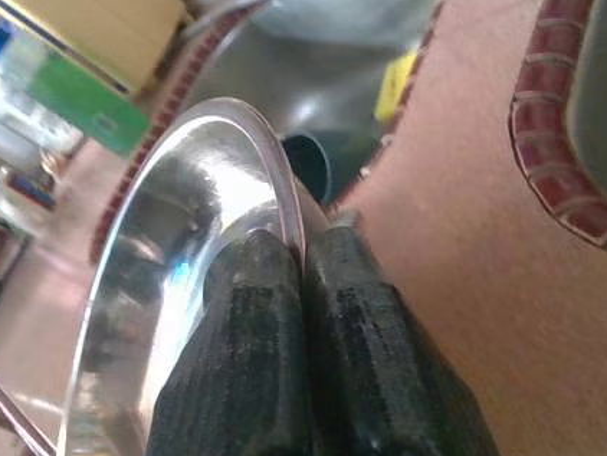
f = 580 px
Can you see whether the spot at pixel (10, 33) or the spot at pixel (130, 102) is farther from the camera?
spot at pixel (130, 102)

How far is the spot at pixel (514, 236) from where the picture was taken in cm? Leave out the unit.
19.9

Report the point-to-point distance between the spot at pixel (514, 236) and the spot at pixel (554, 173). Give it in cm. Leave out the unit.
2.7

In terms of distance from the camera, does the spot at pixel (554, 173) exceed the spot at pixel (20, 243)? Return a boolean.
false

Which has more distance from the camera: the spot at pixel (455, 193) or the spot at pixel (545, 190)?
spot at pixel (455, 193)

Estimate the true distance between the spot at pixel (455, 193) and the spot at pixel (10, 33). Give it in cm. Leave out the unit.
55.4

